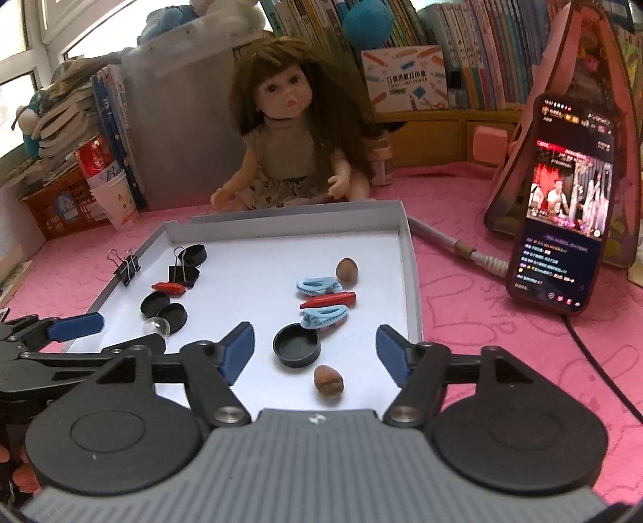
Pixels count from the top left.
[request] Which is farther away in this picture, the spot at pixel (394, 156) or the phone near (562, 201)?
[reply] the spot at pixel (394, 156)
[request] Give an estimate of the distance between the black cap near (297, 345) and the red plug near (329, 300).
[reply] 1.8 in
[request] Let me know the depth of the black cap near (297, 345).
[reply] 8.4 in
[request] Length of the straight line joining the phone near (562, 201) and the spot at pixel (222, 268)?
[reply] 12.7 in
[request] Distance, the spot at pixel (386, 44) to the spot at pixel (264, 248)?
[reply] 13.4 in
